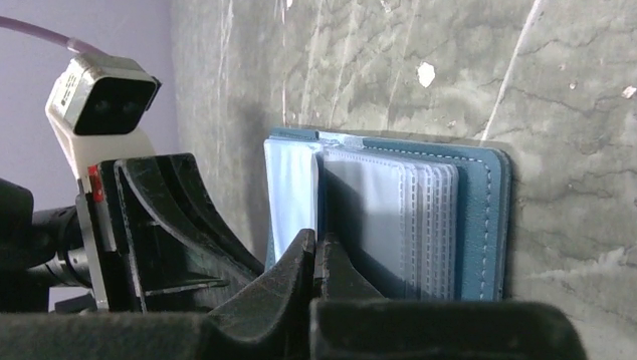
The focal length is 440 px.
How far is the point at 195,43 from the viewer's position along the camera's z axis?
1.534 feet

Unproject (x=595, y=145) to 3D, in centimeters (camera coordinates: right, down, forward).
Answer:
(5.0, -0.6, 7.6)

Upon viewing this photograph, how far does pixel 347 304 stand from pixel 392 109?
10.6 centimetres

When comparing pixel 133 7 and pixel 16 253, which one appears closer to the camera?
pixel 16 253

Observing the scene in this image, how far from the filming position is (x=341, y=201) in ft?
0.497

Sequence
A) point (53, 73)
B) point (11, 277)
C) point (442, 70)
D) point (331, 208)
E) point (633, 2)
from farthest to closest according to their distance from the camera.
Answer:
point (53, 73) → point (11, 277) → point (331, 208) → point (442, 70) → point (633, 2)

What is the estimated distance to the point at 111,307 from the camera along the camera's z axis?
0.805ft

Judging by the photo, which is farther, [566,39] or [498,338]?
[566,39]

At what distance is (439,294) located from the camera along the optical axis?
114mm

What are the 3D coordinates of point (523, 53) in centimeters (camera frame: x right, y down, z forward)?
(4.3, -2.6, 8.9)

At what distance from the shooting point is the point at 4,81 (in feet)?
1.993

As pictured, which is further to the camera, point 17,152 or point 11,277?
point 17,152

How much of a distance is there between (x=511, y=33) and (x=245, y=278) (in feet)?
0.617

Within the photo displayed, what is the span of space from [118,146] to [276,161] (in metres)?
0.132

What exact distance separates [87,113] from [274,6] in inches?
4.87

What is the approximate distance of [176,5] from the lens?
57.2 cm

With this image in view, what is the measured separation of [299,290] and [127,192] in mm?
182

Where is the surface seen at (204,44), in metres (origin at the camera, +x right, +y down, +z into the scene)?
(-0.107, -0.128, 0.419)

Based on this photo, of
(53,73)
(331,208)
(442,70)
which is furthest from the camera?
(53,73)

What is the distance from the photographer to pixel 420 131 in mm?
123

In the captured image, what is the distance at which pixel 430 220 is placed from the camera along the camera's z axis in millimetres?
110

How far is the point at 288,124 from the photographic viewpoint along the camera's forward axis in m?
0.224
